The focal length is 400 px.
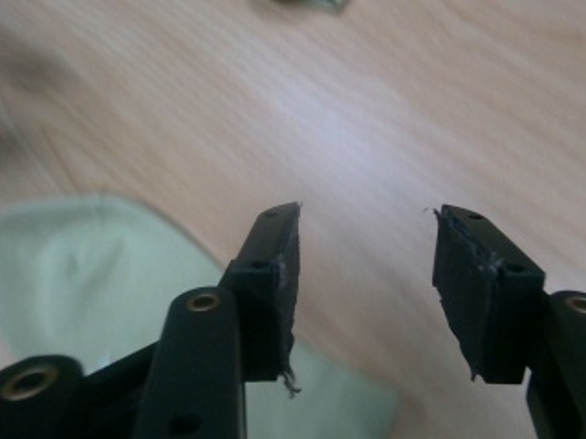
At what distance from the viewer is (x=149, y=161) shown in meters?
0.193

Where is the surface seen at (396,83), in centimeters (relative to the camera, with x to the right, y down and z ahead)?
(5.2, -6.9, 19.6)

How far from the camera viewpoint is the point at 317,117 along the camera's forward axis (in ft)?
0.633

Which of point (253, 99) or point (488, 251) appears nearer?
point (488, 251)

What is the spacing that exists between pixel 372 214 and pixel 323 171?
3.1 centimetres

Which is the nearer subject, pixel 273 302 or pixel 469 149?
pixel 273 302

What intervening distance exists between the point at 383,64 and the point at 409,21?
33 mm

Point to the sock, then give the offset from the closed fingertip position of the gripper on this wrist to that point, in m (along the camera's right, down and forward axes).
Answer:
[88,266], offset (-0.103, 0.013, 0.061)

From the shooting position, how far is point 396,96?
0.635 ft

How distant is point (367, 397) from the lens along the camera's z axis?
147 millimetres

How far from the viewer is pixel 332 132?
0.189 metres

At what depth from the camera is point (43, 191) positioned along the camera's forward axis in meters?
0.193

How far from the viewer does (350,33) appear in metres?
0.209

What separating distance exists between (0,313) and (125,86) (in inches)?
4.62

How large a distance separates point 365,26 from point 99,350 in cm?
19.8

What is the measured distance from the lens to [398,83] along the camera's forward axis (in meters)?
0.196

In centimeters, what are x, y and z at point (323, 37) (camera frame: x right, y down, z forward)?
(1.6, -9.7, 21.0)

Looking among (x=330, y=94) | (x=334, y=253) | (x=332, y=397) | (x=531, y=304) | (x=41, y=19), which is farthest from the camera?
(x=41, y=19)
